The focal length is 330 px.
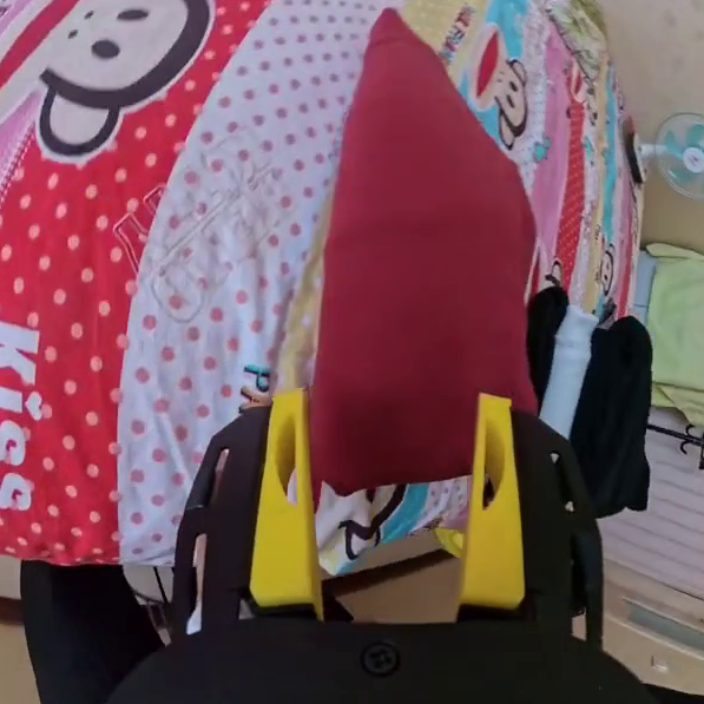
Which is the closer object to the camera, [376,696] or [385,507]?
[376,696]

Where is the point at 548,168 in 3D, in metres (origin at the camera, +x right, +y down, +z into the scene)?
(0.353, -0.362, 0.512)

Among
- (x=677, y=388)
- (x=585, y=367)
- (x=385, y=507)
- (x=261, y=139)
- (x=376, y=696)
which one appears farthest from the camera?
(x=677, y=388)

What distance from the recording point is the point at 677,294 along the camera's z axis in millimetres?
1461

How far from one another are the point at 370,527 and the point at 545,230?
56.4 cm

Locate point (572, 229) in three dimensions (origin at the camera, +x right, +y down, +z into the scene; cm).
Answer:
(46.1, -28.2, 59.8)

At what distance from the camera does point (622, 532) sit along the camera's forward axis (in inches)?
67.17

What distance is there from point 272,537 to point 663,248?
104.64 inches

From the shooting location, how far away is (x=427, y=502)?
39.3cm

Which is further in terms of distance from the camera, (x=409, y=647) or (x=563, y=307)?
(x=563, y=307)

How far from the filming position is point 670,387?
1463 mm

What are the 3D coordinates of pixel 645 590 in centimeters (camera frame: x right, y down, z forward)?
(209.8, 166.7, 136.6)

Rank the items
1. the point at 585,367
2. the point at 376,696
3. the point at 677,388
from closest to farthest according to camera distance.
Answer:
the point at 376,696 < the point at 585,367 < the point at 677,388

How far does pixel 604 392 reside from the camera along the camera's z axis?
440 mm

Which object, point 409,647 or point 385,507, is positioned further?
point 385,507

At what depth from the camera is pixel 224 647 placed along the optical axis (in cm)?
4.2

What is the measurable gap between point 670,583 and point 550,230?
2.759m

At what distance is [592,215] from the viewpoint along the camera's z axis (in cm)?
67.9

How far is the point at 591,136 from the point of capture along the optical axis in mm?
659

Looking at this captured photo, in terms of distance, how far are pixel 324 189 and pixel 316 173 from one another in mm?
14

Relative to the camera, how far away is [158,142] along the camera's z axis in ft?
0.590

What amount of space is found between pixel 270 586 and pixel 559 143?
2.649 feet

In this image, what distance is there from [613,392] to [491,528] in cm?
53.2
